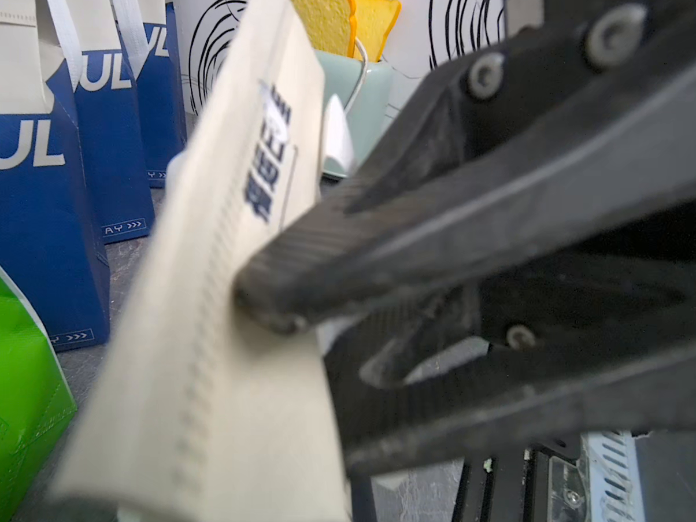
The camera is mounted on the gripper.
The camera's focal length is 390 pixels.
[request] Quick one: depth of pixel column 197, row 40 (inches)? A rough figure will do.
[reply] 30 in
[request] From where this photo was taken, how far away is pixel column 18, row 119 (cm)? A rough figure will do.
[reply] 21 cm
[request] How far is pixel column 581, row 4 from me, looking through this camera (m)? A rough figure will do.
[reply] 0.09 m
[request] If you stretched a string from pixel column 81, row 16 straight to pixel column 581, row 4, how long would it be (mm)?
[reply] 388 mm
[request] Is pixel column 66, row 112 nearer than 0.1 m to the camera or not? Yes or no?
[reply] no
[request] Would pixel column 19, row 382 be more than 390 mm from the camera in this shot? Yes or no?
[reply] no
